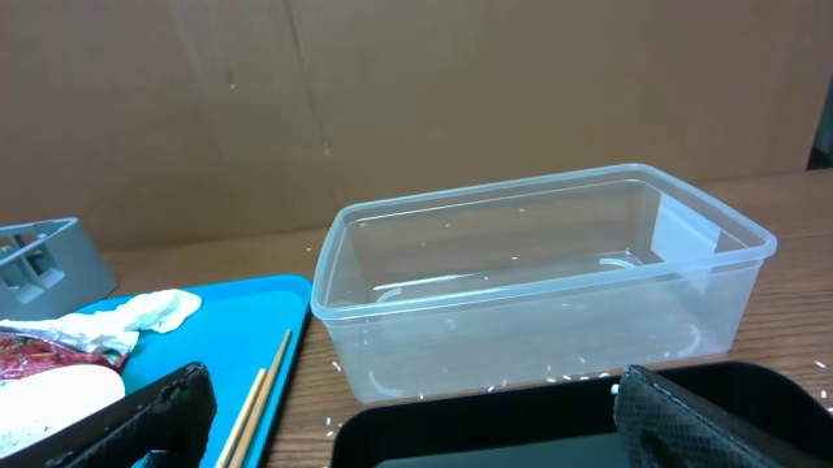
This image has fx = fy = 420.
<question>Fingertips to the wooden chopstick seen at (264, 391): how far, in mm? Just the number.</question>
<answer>293</answer>
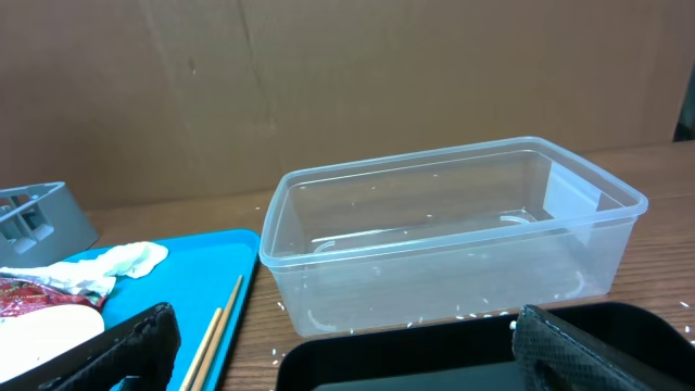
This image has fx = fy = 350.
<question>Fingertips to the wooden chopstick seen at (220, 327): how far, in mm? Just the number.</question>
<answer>293</answer>
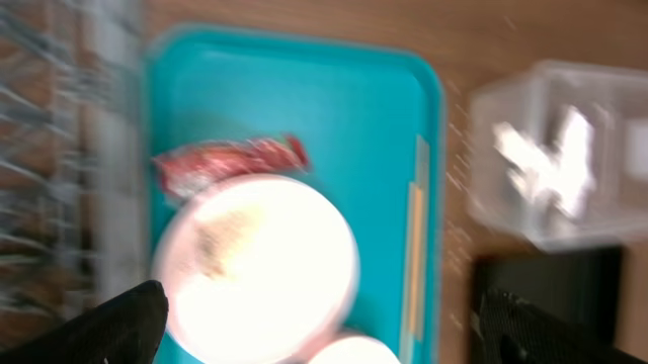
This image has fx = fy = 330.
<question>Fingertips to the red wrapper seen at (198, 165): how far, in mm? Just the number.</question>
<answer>219</answer>
